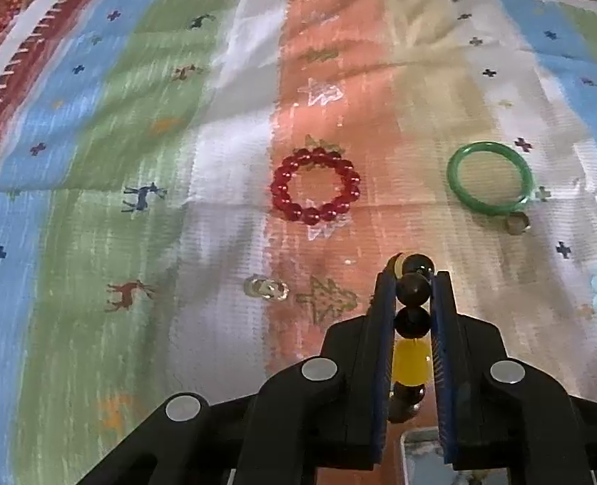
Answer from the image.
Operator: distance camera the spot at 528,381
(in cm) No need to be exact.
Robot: 7 centimetres
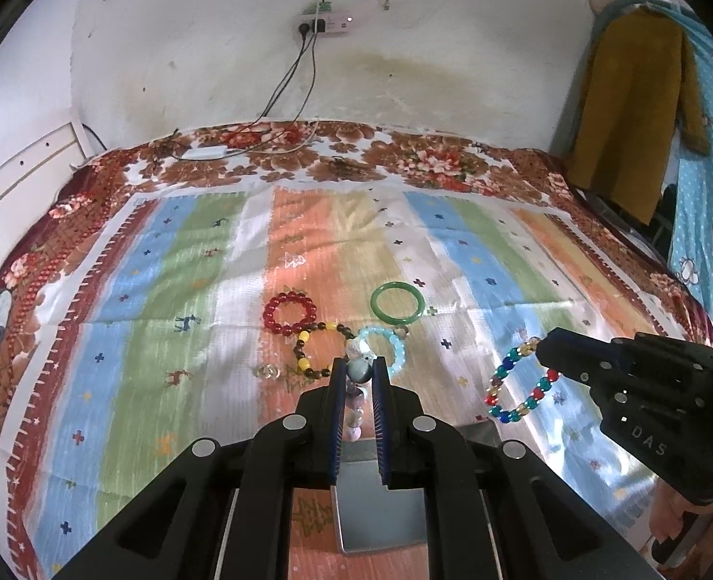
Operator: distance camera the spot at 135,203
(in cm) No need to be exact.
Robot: 55 centimetres
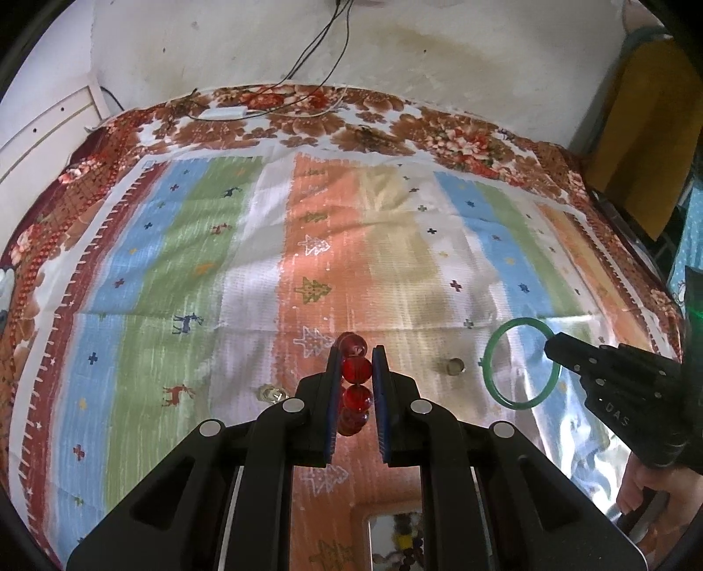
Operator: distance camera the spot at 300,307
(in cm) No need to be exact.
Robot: 30 centimetres
